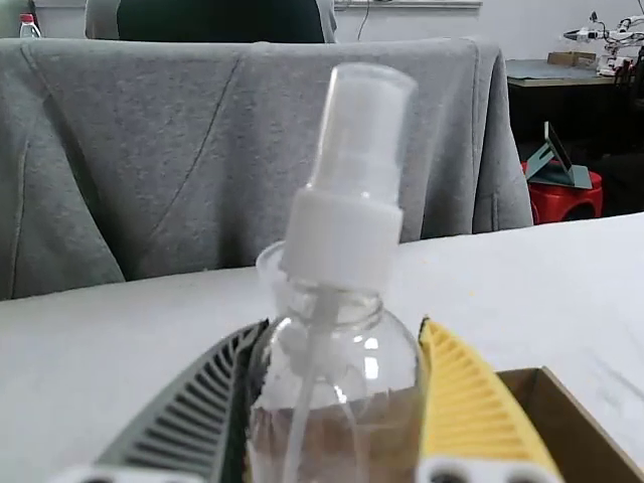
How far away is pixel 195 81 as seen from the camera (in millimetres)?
376

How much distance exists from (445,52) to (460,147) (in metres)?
0.093

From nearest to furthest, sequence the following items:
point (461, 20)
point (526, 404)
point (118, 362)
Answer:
point (526, 404)
point (118, 362)
point (461, 20)

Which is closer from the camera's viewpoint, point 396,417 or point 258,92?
point 396,417

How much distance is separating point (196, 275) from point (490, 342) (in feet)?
0.841

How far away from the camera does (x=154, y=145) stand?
0.397 meters

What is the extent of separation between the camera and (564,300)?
0.352 meters

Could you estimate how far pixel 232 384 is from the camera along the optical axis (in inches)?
3.82

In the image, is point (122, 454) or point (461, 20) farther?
point (461, 20)

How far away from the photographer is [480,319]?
33.8cm

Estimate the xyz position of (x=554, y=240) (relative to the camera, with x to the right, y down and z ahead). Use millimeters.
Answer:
(215, 1, 433)

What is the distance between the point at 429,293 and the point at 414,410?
11.08 inches

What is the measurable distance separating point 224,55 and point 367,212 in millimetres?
330

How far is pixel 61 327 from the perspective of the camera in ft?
1.177

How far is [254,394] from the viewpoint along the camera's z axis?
0.100 meters

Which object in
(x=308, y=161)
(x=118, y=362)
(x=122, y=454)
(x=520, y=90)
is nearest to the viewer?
(x=122, y=454)

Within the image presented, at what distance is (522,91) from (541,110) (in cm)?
11.2

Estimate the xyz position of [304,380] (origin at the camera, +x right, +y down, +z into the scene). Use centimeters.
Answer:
(-0.5, 2.9, 9.5)

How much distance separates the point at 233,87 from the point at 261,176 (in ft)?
0.264

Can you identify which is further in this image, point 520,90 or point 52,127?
point 520,90

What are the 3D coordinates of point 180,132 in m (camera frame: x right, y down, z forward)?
(-0.127, -0.094, 0.395)

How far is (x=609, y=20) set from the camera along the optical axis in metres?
2.181

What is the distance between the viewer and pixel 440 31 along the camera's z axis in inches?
87.80
